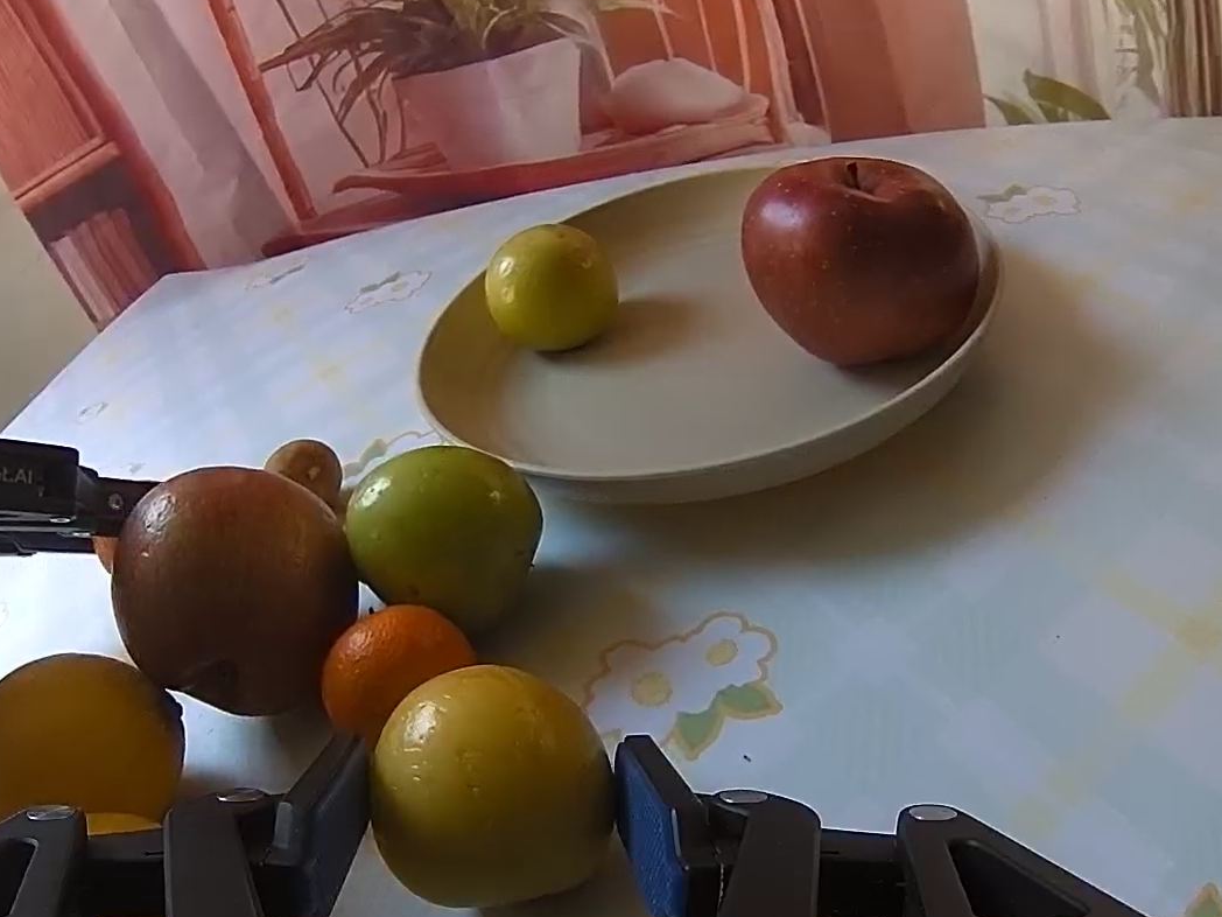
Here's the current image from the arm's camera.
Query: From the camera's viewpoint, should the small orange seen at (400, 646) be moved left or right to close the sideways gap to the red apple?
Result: Right.
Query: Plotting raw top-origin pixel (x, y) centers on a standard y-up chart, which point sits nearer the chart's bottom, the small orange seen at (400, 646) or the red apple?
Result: The red apple.
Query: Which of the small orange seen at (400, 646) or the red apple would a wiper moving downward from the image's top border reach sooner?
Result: The red apple.
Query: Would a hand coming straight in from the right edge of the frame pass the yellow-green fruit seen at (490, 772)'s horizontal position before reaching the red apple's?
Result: No.
